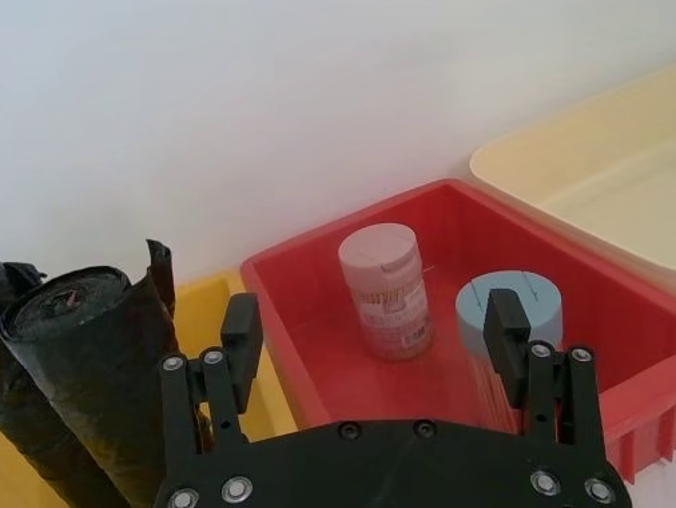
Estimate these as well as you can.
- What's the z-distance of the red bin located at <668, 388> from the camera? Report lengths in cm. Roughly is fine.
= 22
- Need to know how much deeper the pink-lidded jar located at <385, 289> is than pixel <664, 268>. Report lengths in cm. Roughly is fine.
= 7
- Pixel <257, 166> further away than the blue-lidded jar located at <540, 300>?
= Yep
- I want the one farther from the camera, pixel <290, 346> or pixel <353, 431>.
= pixel <290, 346>
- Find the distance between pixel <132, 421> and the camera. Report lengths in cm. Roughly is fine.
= 20
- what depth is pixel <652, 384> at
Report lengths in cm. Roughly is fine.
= 22
